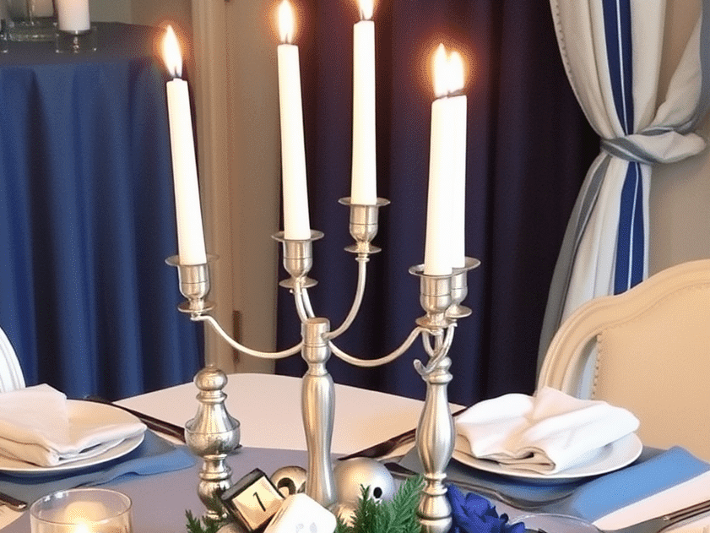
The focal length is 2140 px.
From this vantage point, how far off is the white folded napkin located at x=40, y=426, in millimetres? I'd say 1968 mm.
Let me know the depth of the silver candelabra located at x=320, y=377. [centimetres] It's 161.1 cm away.
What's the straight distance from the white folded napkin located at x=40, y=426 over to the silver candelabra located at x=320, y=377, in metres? They're about 0.438 m apart.
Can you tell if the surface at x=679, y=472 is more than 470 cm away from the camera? nope
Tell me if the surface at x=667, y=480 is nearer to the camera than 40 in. nope
